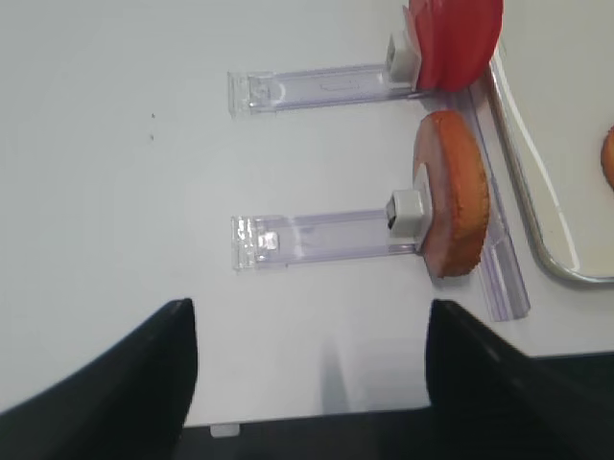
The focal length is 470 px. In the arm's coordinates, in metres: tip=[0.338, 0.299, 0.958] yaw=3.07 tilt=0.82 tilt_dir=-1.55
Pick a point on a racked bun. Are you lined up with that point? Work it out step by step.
Racked bun: pixel (454, 206)
Where the gripper would land if lowered vertically: (335, 383)
Error right in the picture ≈ 0.065 m
Error up in the picture ≈ 0.074 m
Picture right, in the arm's axes = (cos(yaw), sin(yaw)) = (cos(3.07), sin(3.07)) = (-0.997, 0.072)
Picture up, in the arm's axes = (-sin(yaw), cos(yaw)) = (-0.072, -0.997)
Move = error right × picture right + error up × picture up = 0.065 × (-0.997, 0.072) + 0.074 × (-0.072, -0.997) = (-0.070, -0.069) m
New position = tip + move = (0.338, 0.299) + (-0.070, -0.069) = (0.268, 0.230) m
Length of the move = √((-0.070)² + (-0.069)²) = 0.098 m
Lined up (within 0.02 m)? 0.098 ≥ 0.02, so no
